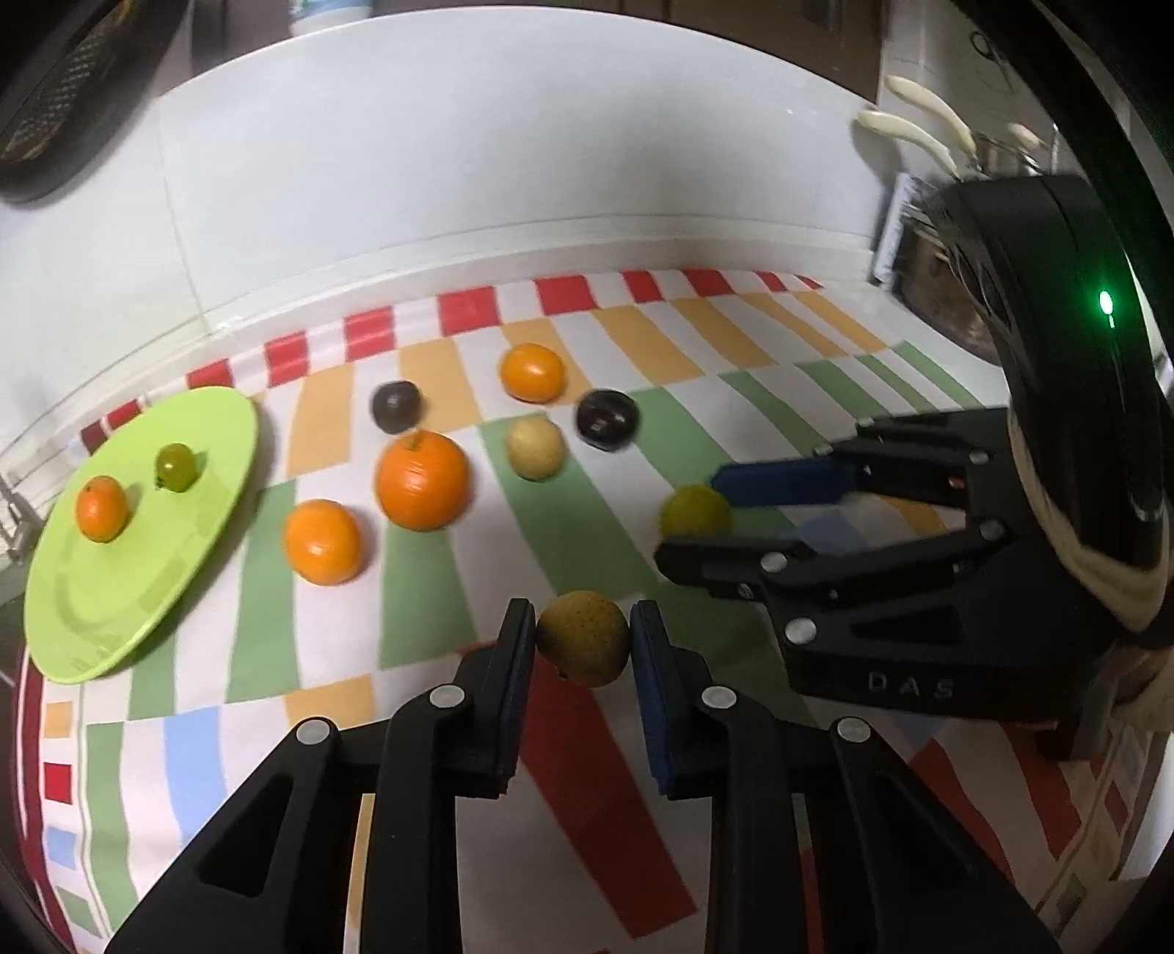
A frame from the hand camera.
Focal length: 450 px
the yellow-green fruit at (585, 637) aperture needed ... 1 inch
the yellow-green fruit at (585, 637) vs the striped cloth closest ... the yellow-green fruit
